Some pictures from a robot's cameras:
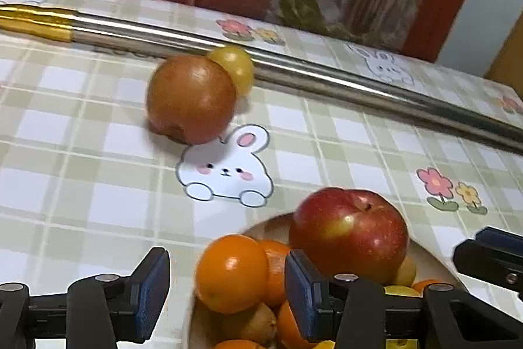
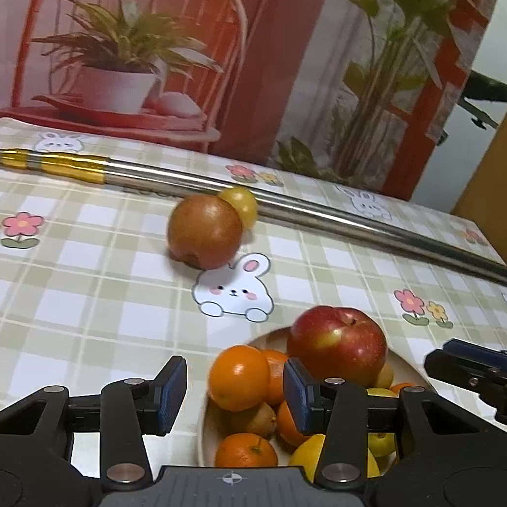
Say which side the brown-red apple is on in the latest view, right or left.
right

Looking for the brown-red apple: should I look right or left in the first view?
right

